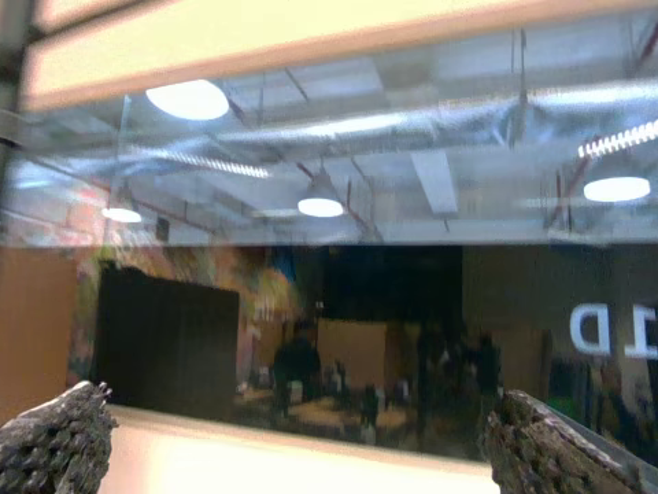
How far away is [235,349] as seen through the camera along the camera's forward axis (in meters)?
1.101

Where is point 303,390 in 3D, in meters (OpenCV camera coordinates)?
(-0.059, 0.327, 1.016)

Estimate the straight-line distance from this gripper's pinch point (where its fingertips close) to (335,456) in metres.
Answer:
0.882

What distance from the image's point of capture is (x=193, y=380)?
1.117 meters

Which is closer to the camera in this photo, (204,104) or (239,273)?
(204,104)

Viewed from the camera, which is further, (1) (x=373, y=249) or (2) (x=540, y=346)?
(1) (x=373, y=249)

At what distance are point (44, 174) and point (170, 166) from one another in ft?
1.436

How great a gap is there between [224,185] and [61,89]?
461 mm

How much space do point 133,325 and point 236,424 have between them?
419 millimetres

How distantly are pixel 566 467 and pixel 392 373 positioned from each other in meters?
0.917

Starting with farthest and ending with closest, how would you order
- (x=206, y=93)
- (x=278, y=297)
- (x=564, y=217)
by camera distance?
(x=278, y=297) > (x=206, y=93) > (x=564, y=217)

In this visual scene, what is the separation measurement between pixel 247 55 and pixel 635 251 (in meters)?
0.820

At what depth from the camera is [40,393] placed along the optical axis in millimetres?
1069

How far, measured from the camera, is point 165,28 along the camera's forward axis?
947mm

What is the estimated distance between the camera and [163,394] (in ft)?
3.706

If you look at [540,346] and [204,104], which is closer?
[540,346]

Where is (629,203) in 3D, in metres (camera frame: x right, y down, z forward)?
(0.558, -0.080, 0.854)

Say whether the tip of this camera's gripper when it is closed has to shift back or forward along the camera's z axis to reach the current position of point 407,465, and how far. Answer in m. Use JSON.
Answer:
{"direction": "forward", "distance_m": 0.758}

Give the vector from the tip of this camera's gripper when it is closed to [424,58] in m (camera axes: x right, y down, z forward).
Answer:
(0.178, -0.377, 0.721)

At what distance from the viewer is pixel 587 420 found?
807mm

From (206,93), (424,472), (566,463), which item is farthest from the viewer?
(206,93)

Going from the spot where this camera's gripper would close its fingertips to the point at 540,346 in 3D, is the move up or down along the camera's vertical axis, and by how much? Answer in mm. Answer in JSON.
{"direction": "down", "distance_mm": 154}

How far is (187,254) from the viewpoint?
1184 millimetres

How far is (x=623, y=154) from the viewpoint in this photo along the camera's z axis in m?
0.852

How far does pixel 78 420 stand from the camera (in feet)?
0.264

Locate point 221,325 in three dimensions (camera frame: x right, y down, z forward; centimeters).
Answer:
(-27.6, 20.2, 112.6)

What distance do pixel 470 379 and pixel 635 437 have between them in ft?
0.892
